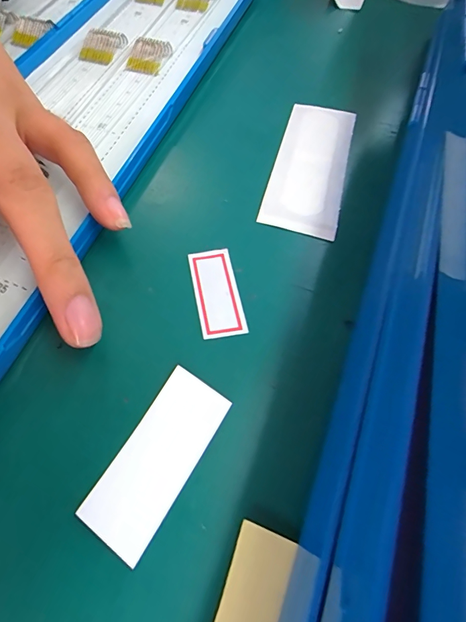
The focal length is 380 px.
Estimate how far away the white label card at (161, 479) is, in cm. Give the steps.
Endpoints: (210, 387), (103, 543)
Actual size ≈ 5.2 cm
Size in pixels = √((210 - 103)² + (543 - 387)²) = 189 px
Depth = focal length · actual size / size in pixels = 380 · 5.2 / 189 = 10.5 cm
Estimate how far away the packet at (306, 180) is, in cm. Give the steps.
Endpoints: (320, 107), (296, 233)
Actual size ≈ 5.6 cm
Size in pixels = √((320 - 296)² + (233 - 107)²) = 128 px
Depth = focal length · actual size / size in pixels = 380 · 5.6 / 128 = 16.6 cm
